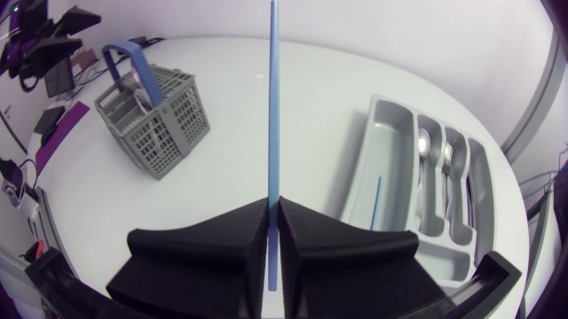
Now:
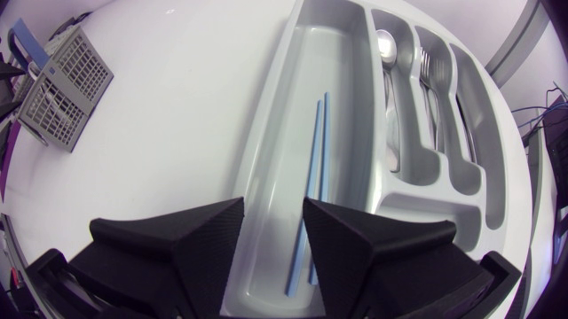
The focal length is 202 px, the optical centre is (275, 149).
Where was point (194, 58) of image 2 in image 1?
[291, 131]
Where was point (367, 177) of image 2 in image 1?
[403, 229]
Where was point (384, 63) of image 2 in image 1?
[420, 156]
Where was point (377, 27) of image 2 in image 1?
[420, 128]
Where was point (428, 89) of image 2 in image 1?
[447, 175]
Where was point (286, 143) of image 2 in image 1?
[356, 207]
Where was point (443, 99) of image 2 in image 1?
[456, 182]
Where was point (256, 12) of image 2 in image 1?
[335, 100]
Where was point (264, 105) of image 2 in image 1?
[354, 183]
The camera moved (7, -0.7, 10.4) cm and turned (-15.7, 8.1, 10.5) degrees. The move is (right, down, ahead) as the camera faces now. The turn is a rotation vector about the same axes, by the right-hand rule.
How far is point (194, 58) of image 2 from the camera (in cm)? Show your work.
Same point in image 1: (291, 131)
Lens distortion: too large to triangulate
Depth: about 23.1 cm
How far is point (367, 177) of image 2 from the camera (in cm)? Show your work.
Same point in image 1: (403, 229)
Lens distortion: too large to triangulate
Depth: about 12.3 cm
